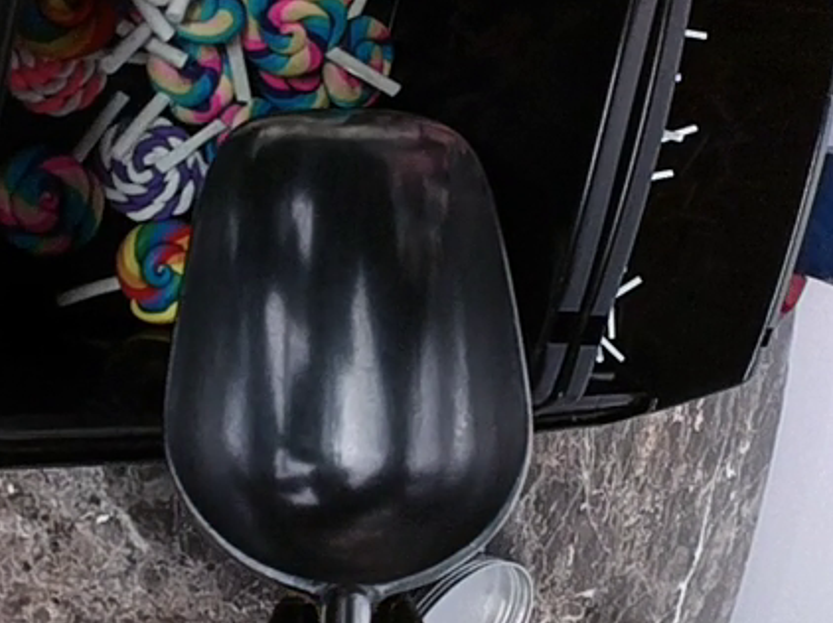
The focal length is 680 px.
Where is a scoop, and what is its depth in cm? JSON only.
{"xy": [348, 407], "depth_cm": 9.0}
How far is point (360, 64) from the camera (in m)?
0.164
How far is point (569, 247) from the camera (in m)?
0.126
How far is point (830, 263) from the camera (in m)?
0.326
